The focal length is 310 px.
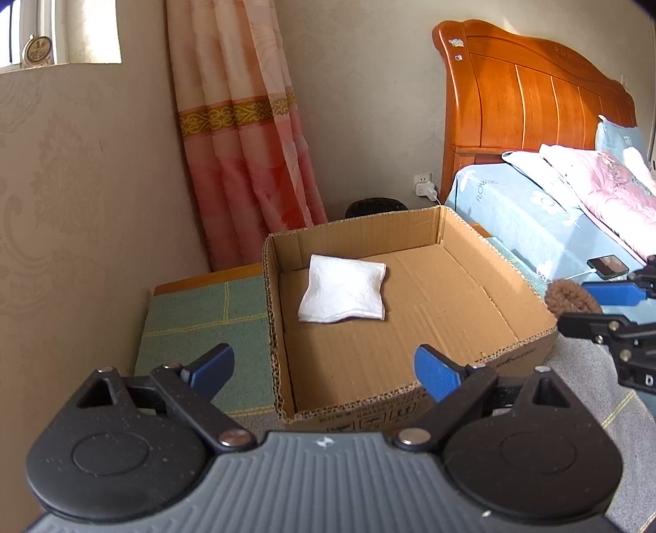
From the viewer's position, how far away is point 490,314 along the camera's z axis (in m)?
0.306

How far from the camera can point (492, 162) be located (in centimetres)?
104.4

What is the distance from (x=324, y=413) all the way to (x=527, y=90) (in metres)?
1.433

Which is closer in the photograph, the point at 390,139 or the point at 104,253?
the point at 104,253

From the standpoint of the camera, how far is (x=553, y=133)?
996 millimetres

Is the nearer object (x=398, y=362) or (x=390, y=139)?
(x=398, y=362)

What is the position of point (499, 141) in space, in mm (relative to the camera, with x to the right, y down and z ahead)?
(708, -541, 1000)

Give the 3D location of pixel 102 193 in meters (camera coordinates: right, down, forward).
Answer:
(-0.280, -0.104, 0.301)

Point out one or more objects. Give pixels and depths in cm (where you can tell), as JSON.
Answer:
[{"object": "open cardboard box", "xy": [529, 328], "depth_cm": 25.5}, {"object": "pink curtain", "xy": [242, 135], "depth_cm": 65.9}, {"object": "folded white cloth", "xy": [344, 292], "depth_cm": 34.0}, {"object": "wooden bed", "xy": [533, 94], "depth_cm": 91.5}, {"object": "phone", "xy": [607, 265]}]

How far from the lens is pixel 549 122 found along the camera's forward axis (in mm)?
969

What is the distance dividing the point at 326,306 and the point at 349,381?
0.315 feet

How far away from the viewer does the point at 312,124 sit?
104.2 centimetres

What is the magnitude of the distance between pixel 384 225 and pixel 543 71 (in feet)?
4.416

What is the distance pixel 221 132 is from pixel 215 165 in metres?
0.084

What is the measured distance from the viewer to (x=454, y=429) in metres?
0.063

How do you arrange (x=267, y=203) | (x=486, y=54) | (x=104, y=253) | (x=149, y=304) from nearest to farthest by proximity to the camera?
(x=104, y=253) < (x=149, y=304) < (x=267, y=203) < (x=486, y=54)

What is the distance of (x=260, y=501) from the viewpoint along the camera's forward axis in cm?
4.2

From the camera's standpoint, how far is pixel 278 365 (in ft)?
0.698
